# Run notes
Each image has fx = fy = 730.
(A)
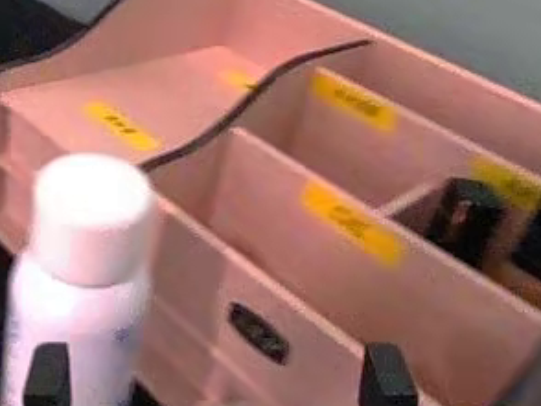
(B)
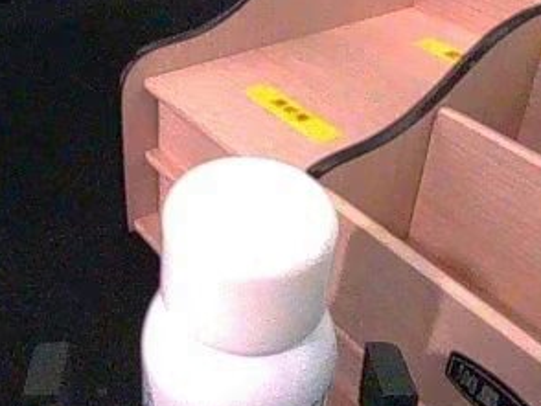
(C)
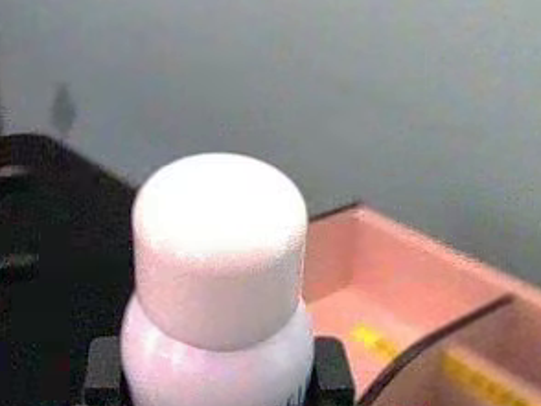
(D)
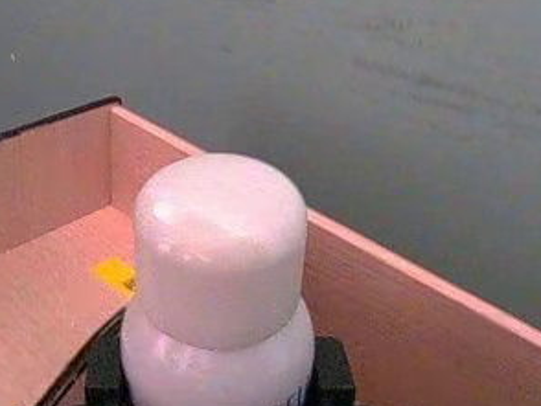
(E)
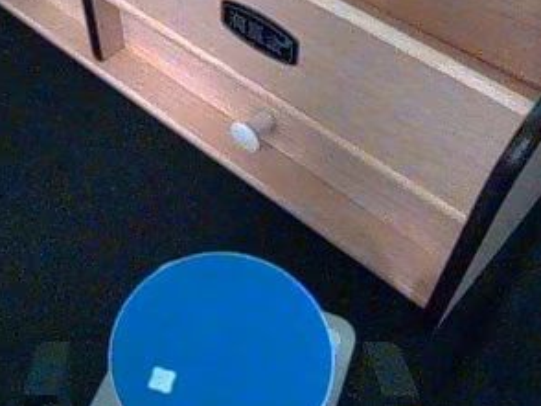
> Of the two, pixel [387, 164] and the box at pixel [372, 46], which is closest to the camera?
the box at pixel [372, 46]
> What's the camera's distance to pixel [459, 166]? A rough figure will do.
20 centimetres
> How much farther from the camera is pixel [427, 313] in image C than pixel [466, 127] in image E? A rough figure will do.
23 centimetres
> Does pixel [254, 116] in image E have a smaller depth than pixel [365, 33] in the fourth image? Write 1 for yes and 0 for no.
1
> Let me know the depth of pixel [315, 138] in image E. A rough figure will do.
24 centimetres
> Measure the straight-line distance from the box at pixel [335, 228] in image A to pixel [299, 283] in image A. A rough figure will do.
4 centimetres
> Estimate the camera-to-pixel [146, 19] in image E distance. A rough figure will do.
26 centimetres
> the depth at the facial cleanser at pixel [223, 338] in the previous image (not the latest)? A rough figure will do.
14 centimetres
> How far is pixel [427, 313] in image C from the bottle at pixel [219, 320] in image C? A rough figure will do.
31 centimetres
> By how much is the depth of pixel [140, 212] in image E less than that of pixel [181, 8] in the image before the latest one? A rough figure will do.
12 centimetres
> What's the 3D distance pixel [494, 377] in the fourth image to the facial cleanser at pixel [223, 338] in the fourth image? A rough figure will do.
13 centimetres
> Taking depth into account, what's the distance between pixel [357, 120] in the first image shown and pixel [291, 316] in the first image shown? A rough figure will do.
13 centimetres
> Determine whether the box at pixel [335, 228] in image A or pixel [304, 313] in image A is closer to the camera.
pixel [304, 313] in image A
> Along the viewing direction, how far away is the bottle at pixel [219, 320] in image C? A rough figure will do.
13 centimetres
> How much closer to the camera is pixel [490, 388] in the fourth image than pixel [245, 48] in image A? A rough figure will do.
23 centimetres
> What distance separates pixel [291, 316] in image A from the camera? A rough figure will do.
27 centimetres
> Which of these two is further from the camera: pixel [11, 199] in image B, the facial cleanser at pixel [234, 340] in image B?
pixel [11, 199] in image B
